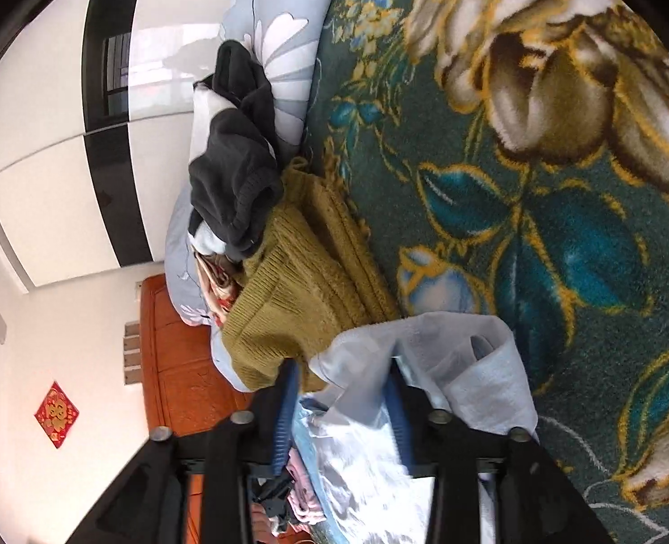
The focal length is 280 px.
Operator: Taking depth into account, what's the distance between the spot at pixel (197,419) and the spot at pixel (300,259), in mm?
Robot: Approx. 1224 mm
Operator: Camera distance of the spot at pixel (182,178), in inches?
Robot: Approx. 53.8 in
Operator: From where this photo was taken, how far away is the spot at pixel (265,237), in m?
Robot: Approx. 0.261 m
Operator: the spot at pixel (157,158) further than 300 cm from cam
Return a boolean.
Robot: False
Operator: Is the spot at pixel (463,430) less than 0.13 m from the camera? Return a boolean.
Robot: True
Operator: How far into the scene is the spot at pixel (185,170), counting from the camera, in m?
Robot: Approx. 1.339 m
